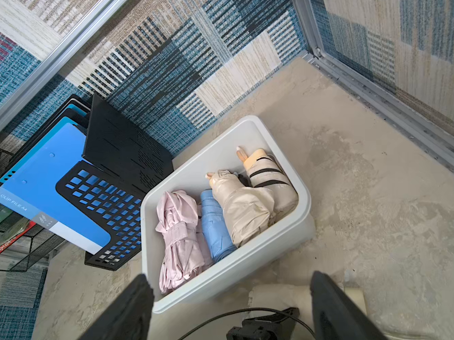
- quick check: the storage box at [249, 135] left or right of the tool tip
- Right, as far as I can tell.
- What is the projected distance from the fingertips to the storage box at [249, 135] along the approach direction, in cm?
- 36.2 cm.
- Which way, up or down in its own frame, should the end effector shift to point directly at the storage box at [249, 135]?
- Go down.
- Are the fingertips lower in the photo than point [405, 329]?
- No.
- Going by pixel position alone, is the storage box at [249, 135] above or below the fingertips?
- In the picture, the storage box at [249, 135] is above the fingertips.
